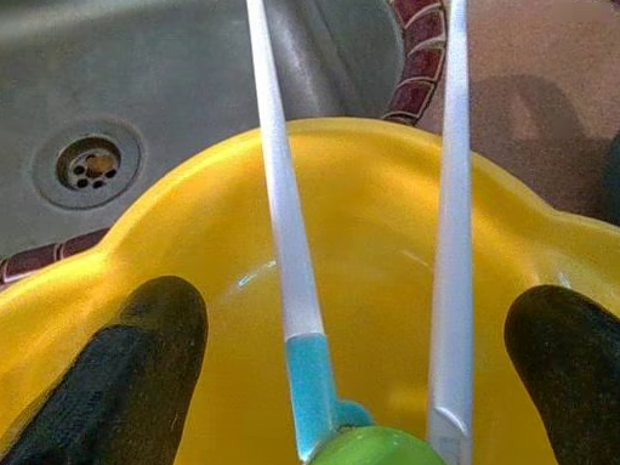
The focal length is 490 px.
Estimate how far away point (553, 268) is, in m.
0.11
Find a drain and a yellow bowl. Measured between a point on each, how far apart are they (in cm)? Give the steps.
Drain: at (86, 165), depth ~ 38.2 cm
Yellow bowl: at (172, 232), depth ~ 11.4 cm
Difference in the image plane ~ 16.7 cm
Depth difference = 38.2 - 11.4 = 26.8 cm
Distance = sqrt(difference in the image plane**2 + depth difference**2) = sqrt(16.7**2 + 26.8**2) = 31.6 cm
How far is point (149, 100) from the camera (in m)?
0.40
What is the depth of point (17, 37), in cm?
40.6
